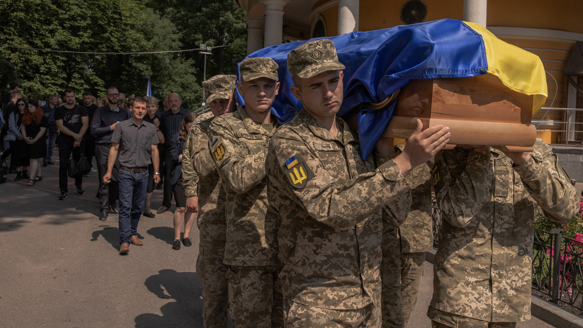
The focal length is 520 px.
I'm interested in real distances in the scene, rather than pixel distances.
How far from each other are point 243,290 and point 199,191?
132 centimetres

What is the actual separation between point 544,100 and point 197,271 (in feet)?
9.51

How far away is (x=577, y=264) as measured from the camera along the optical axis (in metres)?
5.00

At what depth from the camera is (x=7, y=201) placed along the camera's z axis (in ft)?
32.4

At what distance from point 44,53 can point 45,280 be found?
29.7 metres

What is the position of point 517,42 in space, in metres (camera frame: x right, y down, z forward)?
(6.07, -3.25, 13.99)

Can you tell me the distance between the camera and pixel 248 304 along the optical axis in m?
3.35

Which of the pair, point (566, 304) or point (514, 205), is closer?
point (514, 205)

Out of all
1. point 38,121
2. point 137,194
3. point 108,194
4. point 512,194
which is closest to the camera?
point 512,194

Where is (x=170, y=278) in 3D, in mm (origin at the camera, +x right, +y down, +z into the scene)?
(-1417, 1337, 6102)

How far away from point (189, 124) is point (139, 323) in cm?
334

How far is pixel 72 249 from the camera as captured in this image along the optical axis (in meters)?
7.10

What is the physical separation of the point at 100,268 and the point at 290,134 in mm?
4687

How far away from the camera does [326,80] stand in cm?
251

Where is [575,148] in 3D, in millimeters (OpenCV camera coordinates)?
(6811, -374, 12523)

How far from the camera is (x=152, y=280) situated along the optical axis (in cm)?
599

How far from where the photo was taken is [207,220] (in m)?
4.25

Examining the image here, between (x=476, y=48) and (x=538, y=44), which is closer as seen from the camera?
(x=476, y=48)

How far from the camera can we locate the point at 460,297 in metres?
2.95

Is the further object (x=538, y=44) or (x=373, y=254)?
(x=538, y=44)

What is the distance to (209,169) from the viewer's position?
4.09m

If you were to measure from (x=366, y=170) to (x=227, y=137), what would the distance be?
120 centimetres

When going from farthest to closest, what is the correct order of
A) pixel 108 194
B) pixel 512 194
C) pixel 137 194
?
1. pixel 108 194
2. pixel 137 194
3. pixel 512 194
